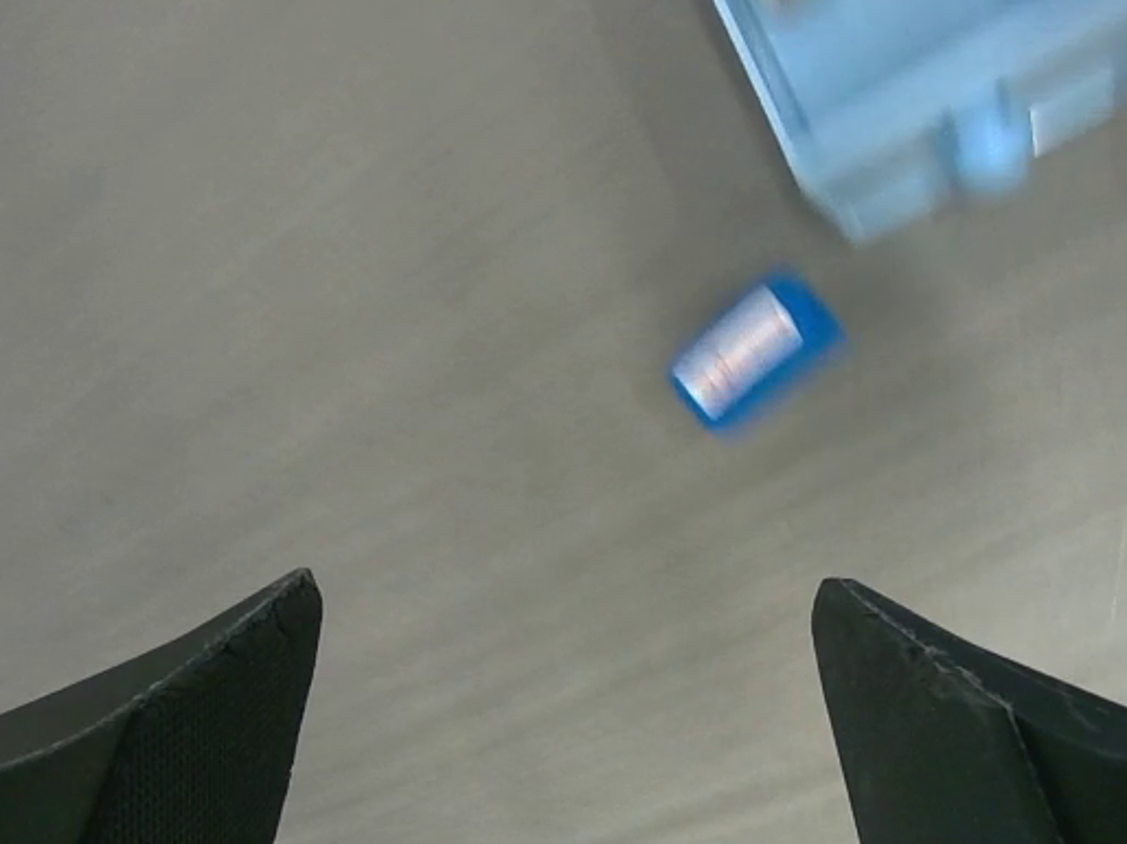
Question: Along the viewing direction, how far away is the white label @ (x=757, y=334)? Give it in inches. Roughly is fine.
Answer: about 8 inches

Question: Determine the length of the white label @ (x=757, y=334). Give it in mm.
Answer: about 29 millimeters

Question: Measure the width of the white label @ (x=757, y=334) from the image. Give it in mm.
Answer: about 16 millimeters

